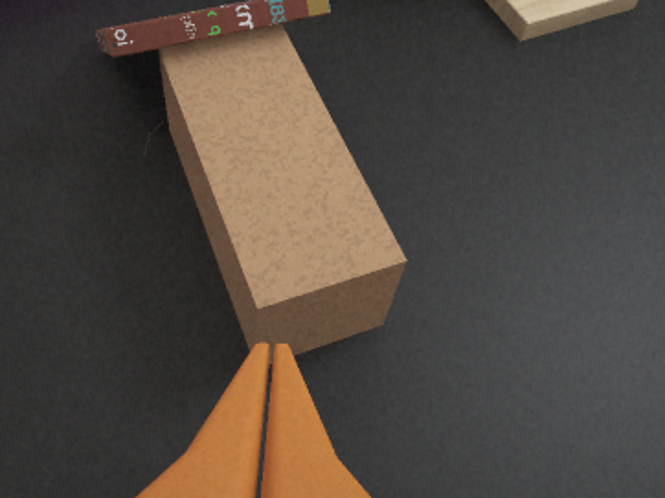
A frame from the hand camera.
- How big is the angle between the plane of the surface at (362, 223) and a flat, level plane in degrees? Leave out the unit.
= 0
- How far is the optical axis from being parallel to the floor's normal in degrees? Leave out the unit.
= 31
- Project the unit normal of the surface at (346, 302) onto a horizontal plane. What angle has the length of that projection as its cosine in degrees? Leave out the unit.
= 0
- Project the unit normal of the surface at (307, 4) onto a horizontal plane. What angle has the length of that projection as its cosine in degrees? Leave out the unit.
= 40
